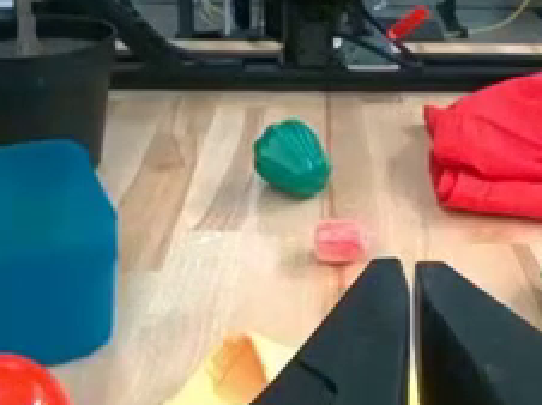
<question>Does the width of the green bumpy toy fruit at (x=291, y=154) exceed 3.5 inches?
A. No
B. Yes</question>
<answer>A</answer>
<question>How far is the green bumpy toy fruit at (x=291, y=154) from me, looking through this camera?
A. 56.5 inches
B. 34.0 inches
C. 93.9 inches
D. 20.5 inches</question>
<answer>D</answer>
